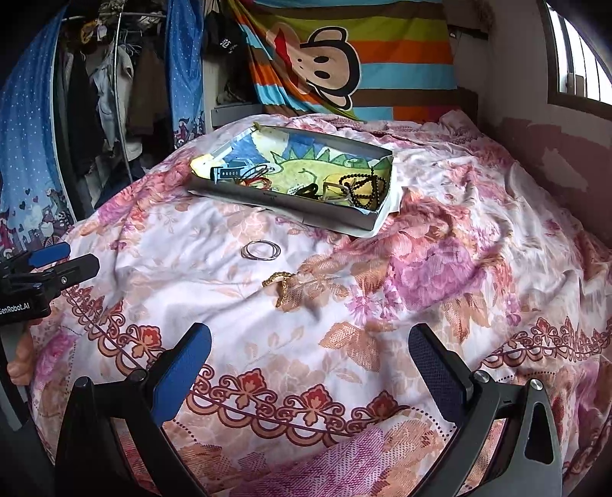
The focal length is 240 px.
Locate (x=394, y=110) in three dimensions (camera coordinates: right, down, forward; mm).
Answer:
(616, -1044, 1343)

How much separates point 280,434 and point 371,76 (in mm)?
1828

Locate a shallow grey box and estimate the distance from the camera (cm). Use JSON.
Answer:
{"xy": [283, 205], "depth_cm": 36.0}

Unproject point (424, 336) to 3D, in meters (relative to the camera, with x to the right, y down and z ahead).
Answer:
(0.052, 0.035, 0.091)

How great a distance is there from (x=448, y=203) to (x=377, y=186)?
0.178m

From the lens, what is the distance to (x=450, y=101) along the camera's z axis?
115.5 centimetres

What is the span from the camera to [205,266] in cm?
26.4

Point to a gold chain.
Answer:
[284,276]

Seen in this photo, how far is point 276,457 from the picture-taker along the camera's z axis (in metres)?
0.106

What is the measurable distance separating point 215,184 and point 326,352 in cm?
33.1

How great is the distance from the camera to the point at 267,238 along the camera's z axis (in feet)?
1.039

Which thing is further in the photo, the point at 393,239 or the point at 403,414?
the point at 393,239

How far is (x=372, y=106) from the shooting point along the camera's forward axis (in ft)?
4.457

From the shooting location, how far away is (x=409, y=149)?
754mm

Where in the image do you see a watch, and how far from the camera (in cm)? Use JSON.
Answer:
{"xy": [230, 173], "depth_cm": 36.7}

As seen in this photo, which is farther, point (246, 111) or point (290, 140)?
point (246, 111)

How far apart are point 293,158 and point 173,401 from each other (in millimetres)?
489

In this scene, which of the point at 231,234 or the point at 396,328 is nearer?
the point at 396,328

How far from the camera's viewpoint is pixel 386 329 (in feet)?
0.624

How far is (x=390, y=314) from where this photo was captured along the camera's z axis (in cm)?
21.3
